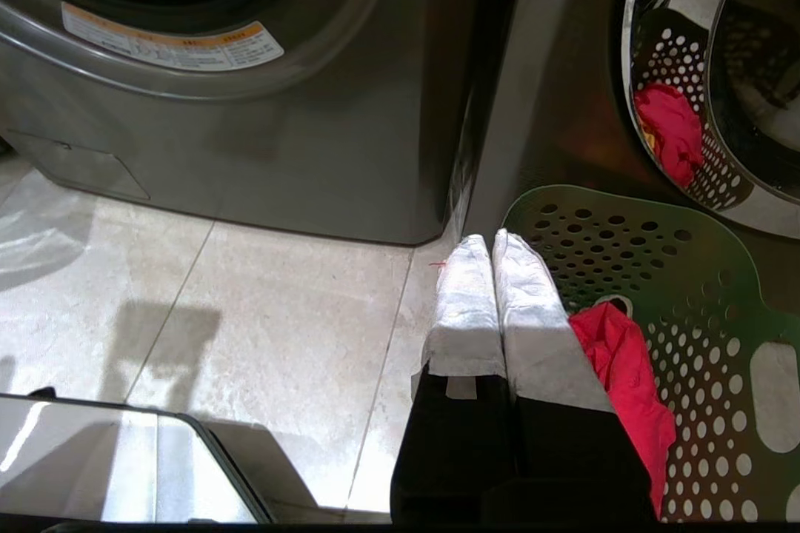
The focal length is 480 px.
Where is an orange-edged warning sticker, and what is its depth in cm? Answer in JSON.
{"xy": [239, 49], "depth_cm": 50.9}
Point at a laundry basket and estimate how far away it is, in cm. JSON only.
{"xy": [644, 250], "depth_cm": 58.1}
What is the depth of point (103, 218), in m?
0.778
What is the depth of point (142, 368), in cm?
68.0
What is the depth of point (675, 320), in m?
0.599
